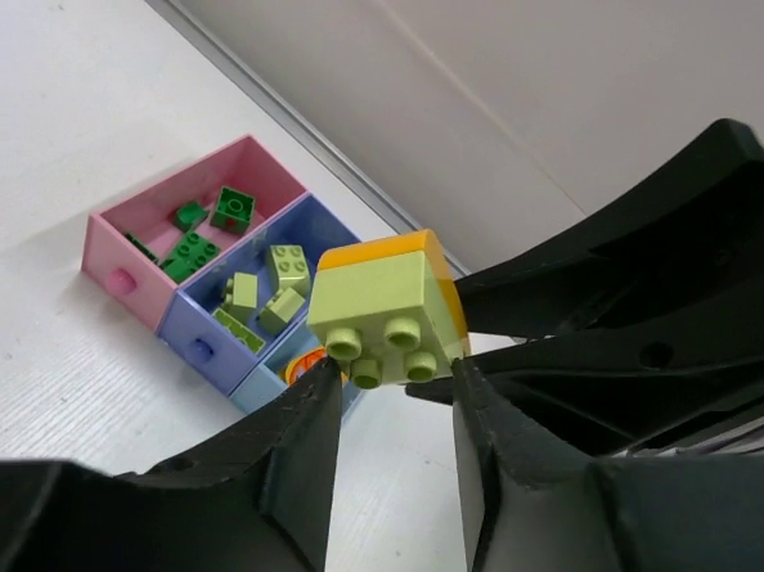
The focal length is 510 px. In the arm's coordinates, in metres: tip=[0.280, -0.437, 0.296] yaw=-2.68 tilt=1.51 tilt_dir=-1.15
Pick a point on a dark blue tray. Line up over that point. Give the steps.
Dark blue tray: pixel (193, 341)
Spot straight below the gripper: (182, 536)
Gap right in the image ≈ -0.032 m (measured parallel to the ground, though from here the point appears right of the landing spot)
Gap up in the image ≈ 0.124 m
Image right, in the arm's axes = (cos(yaw), sin(yaw)) = (cos(-2.68), sin(-2.68)) = (-0.895, -0.445)
Image up, in the arm's axes = (-sin(yaw), cos(yaw)) = (0.445, -0.895)
Move = gap right × image right + gap up × image up = -0.032 × (-0.895, -0.445) + 0.124 × (0.445, -0.895) = (0.084, -0.097) m
Goal = tip + move = (0.280, -0.437) + (0.084, -0.097) = (0.364, -0.534) m
Distance to move = √(0.084² + (-0.097)²) = 0.128 m
Lined up already (within 0.02 m)? 0.128 ≥ 0.02, so no
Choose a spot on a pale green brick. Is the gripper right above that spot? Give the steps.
Pale green brick: pixel (381, 303)
Spot straight below the gripper: (182, 536)
Gap right in the image ≈ -0.018 m (measured parallel to the ground, though from here the point appears right of the landing spot)
Gap up in the image ≈ 0.002 m
Image right, in the arm's axes = (cos(yaw), sin(yaw)) = (cos(-2.68), sin(-2.68)) = (-0.895, -0.445)
Image up, in the arm's axes = (-sin(yaw), cos(yaw)) = (0.445, -0.895)
Move = gap right × image right + gap up × image up = -0.018 × (-0.895, -0.445) + 0.002 × (0.445, -0.895) = (0.017, 0.006) m
Goal = tip + move = (0.280, -0.437) + (0.017, 0.006) = (0.297, -0.431) m
Distance to move = √(0.017² + 0.006²) = 0.018 m
Lined up (within 0.02 m)? 0.018 < 0.02, so yes
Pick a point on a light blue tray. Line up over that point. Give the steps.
Light blue tray: pixel (264, 386)
Spot straight below the gripper: (182, 536)
Gap right in the image ≈ 0.021 m
Gap up in the image ≈ 0.094 m
Image right, in the arm's axes = (cos(yaw), sin(yaw)) = (cos(-2.68), sin(-2.68)) = (-0.895, -0.445)
Image up, in the arm's axes = (-sin(yaw), cos(yaw)) = (0.445, -0.895)
Move = gap right × image right + gap up × image up = 0.021 × (-0.895, -0.445) + 0.094 × (0.445, -0.895) = (0.023, -0.093) m
Goal = tip + move = (0.280, -0.437) + (0.023, -0.093) = (0.303, -0.530) m
Distance to move = √(0.023² + (-0.093)²) = 0.096 m
Lined up already (within 0.02 m)? 0.096 ≥ 0.02, so no
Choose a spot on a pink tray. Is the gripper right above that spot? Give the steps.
Pink tray: pixel (108, 252)
Spot straight below the gripper: (182, 536)
Gap right in the image ≈ -0.103 m
Gap up in the image ≈ 0.165 m
Image right, in the arm's axes = (cos(yaw), sin(yaw)) = (cos(-2.68), sin(-2.68)) = (-0.895, -0.445)
Image up, in the arm's axes = (-sin(yaw), cos(yaw)) = (0.445, -0.895)
Move = gap right × image right + gap up × image up = -0.103 × (-0.895, -0.445) + 0.165 × (0.445, -0.895) = (0.166, -0.102) m
Goal = tip + move = (0.280, -0.437) + (0.166, -0.102) = (0.446, -0.539) m
Distance to move = √(0.166² + (-0.102)²) = 0.195 m
Lined up (within 0.02 m)? 0.195 ≥ 0.02, so no
